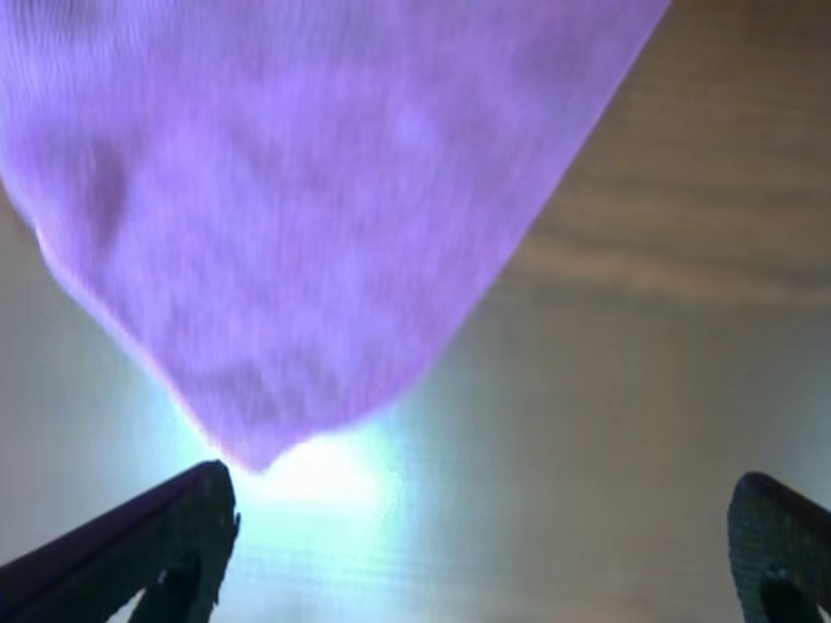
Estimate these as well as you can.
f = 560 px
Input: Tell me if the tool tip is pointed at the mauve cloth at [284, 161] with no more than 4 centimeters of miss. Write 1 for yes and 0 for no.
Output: 0
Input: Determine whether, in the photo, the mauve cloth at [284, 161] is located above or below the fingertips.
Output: above
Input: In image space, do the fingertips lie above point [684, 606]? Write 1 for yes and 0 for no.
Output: 1
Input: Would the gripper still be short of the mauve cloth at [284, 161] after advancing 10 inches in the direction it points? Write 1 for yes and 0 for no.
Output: 0
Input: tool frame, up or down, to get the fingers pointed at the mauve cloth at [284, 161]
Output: up
